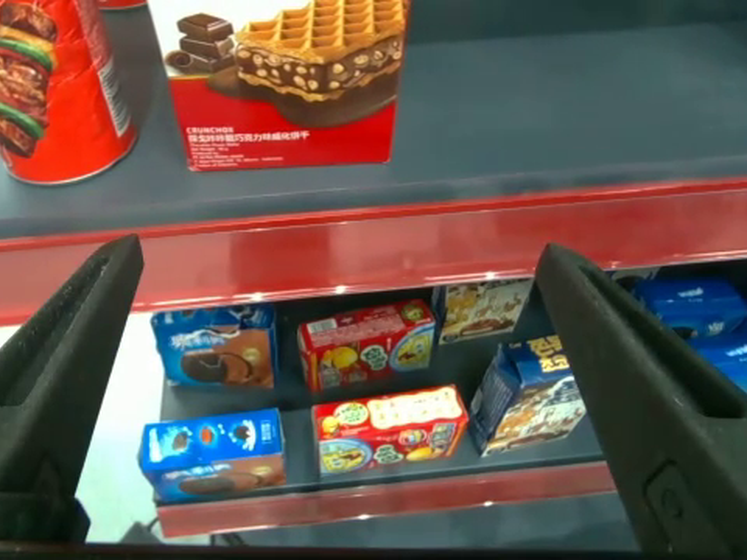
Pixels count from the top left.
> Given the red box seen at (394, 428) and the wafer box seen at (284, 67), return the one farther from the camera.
the red box
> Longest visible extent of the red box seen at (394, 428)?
143 mm
